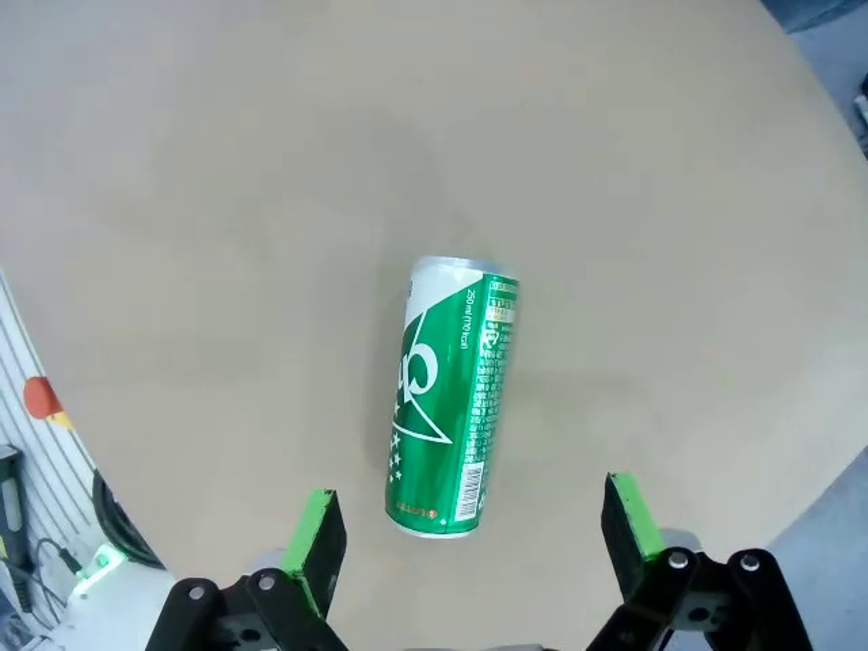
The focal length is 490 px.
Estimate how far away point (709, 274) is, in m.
0.257
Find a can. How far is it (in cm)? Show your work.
Location: (453, 395)
Edge pixels: (423, 536), (469, 259)
Apparent span = sqrt((469 - 423)^2 + (536 - 259)^2) = 281 px
Real span: about 13.7 cm
Depth = focal length * real span / apparent span = 490 * 13.7 / 281 = 23.9 cm
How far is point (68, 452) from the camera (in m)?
0.420
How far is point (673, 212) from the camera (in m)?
0.257
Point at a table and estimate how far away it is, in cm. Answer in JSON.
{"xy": [205, 205], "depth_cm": 27.5}
